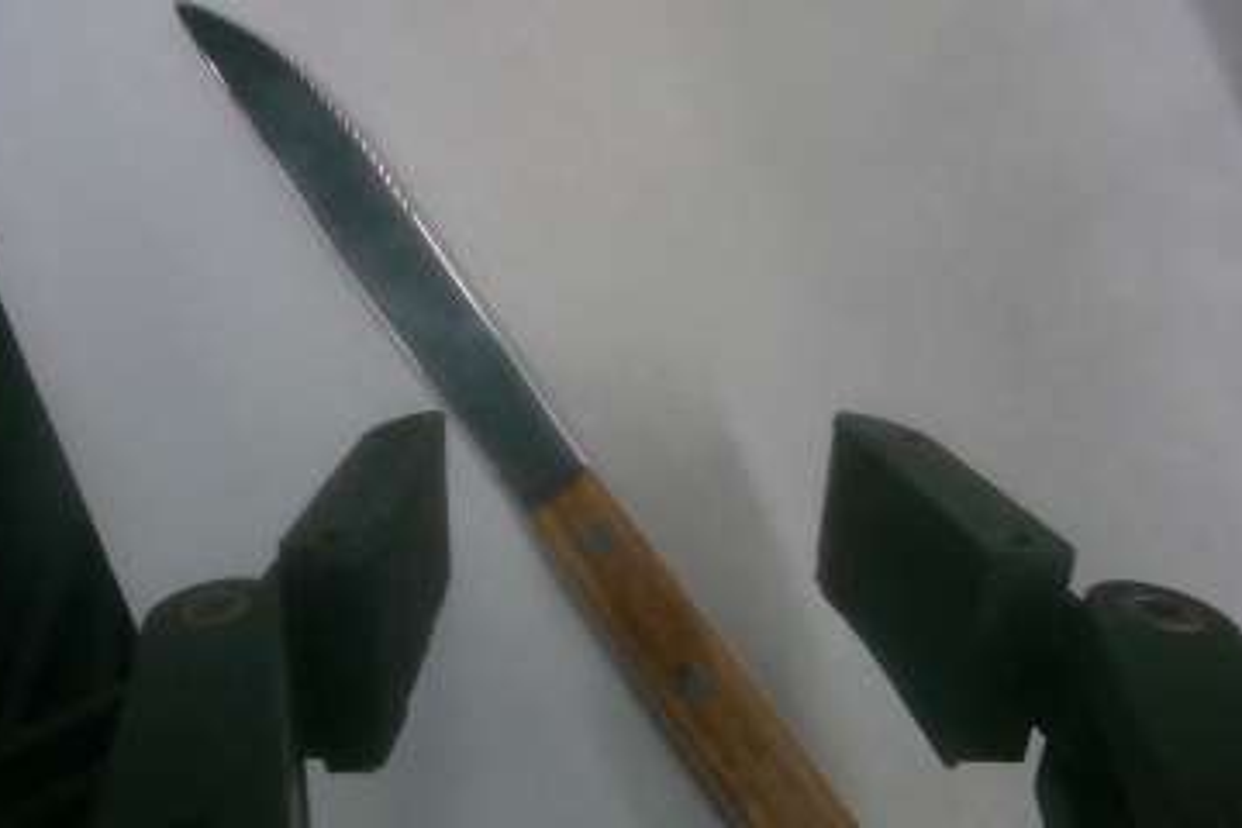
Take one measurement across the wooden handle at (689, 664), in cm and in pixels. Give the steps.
True size ≈ 1.4 cm
Edges: (650, 694), (720, 643)
Apparent size = sqrt((720 - 650)^2 + (694 - 643)^2) = 87 px
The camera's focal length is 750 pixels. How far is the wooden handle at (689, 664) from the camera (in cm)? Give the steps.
Depth = focal length * true size / apparent size = 750 * 1.4 / 87 = 12.1 cm
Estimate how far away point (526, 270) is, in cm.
13.2
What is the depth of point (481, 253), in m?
0.132
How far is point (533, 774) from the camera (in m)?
0.128
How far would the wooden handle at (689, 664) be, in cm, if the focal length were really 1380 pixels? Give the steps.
Depth = focal length * true size / apparent size = 1380 * 1.4 / 87 = 22.2 cm
